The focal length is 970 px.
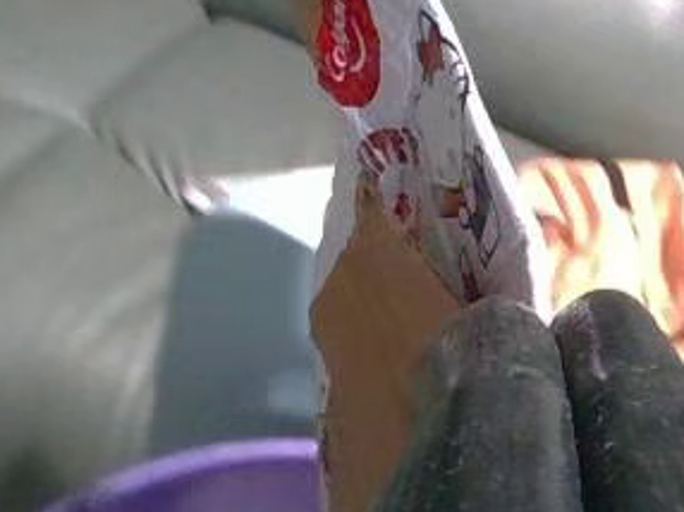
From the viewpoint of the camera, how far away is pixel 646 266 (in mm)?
765

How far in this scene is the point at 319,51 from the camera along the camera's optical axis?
16.7 cm

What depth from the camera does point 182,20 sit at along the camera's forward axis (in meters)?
0.918

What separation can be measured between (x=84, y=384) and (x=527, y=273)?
0.494 metres

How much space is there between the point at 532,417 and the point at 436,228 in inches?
2.88

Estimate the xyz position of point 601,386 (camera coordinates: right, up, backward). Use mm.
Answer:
(20, -10, -74)

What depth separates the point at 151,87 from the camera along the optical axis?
0.811 meters

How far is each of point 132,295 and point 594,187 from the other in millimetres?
394

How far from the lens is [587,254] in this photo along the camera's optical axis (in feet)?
2.450

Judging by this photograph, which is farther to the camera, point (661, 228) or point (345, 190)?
point (661, 228)

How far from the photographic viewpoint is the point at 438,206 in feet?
0.456

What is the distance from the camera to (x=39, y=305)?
58.8cm

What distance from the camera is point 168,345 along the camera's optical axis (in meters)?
0.443

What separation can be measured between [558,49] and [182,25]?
0.343m

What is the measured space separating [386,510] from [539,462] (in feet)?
0.036

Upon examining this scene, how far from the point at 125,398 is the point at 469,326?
0.509 m

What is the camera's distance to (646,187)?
829mm

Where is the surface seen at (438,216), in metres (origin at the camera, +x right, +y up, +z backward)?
(0.014, 0.006, -0.139)

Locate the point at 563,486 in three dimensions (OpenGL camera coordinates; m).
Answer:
(0.015, -0.016, -0.064)
